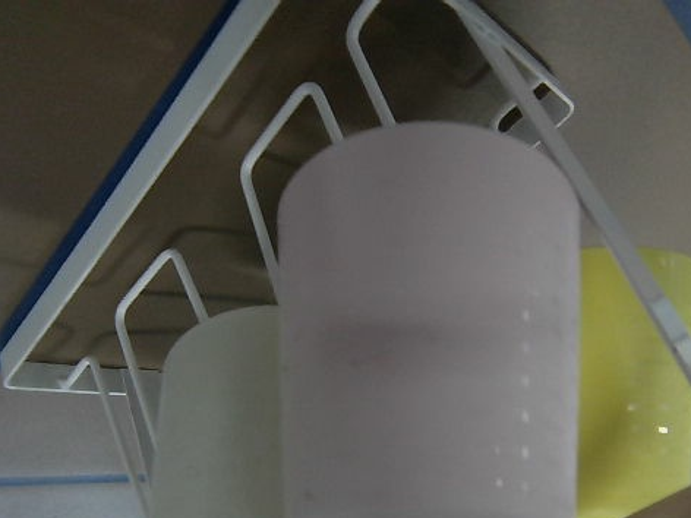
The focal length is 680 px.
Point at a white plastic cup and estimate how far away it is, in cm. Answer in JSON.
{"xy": [429, 233], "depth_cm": 12.7}
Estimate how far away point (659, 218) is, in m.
0.402
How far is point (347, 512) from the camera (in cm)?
12.1
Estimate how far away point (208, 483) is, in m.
0.157
